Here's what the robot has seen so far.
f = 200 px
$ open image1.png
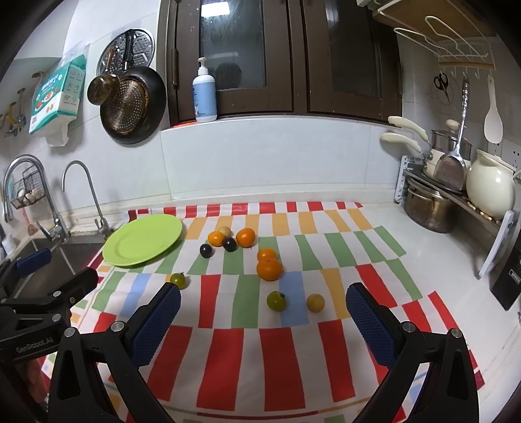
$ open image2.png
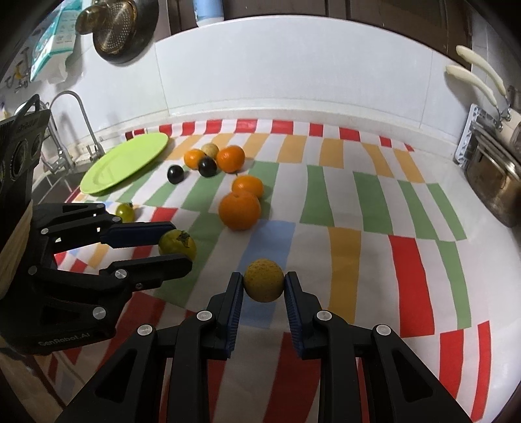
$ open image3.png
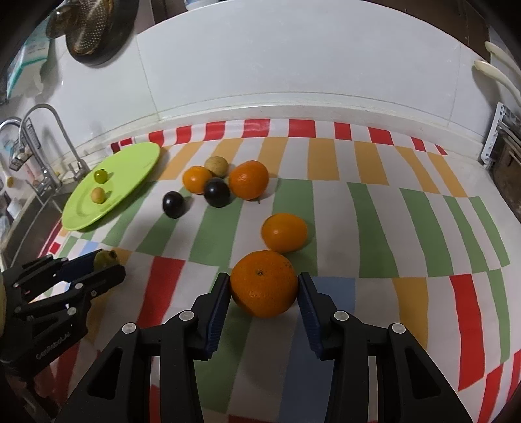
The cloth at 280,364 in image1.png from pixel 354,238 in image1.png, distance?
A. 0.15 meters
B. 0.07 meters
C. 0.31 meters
C
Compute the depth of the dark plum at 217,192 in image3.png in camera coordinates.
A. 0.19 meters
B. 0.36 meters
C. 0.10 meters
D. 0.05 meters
A
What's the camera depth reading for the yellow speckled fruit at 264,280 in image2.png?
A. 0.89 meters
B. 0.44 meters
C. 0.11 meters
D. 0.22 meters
C
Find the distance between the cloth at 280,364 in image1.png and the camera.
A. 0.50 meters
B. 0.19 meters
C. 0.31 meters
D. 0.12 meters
B
